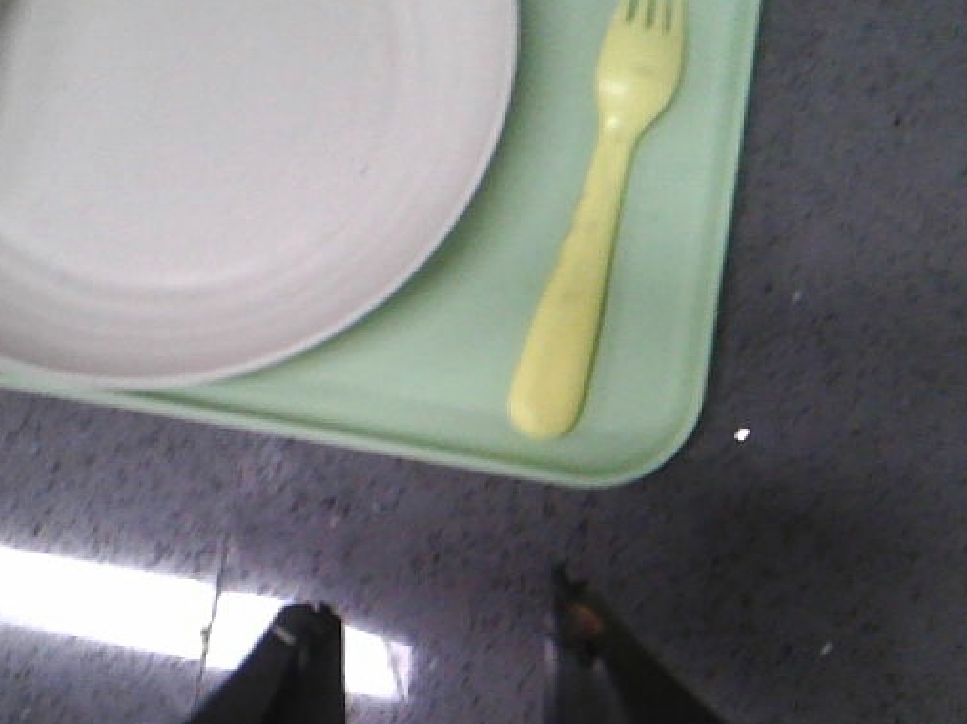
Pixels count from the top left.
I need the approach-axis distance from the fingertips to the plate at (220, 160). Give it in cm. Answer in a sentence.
Measured along the approach axis, the fingertips are short of the plate at (220, 160) by 21.3 cm.
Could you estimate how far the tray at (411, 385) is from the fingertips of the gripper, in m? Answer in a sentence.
The tray at (411, 385) is located 0.182 m from the end effector's fingertips.
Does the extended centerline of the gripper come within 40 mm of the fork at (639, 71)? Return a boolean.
false
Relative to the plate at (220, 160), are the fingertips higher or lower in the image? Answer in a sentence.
The fingertips are lower in the image.
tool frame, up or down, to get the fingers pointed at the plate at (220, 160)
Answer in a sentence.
In the tool frame, pointing straight at the plate at (220, 160) requires the gripper to move up.
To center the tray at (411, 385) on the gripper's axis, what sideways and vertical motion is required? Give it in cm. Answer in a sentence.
The sideways and vertical offset from the gripper's axis to the tray at (411, 385) is 0.8 cm to the left and 2.5 cm down.
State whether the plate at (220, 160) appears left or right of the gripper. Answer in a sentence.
In the photo, the plate at (220, 160) is found to the left of the gripper.
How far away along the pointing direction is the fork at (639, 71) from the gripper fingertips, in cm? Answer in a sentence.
In the pointing direction, the distance still to close between the jaws and the fork at (639, 71) is 21.8 cm.
